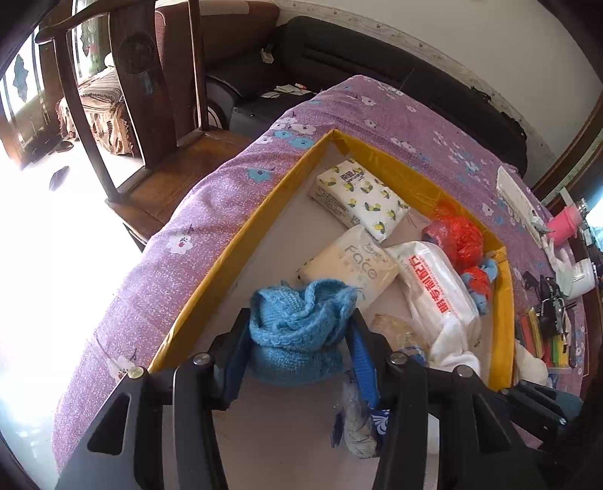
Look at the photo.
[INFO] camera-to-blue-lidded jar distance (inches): Can't see any blue-lidded jar
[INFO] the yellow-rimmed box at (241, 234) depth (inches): 4.5
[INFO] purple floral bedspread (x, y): (226, 189)
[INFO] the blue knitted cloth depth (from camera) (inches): 3.7
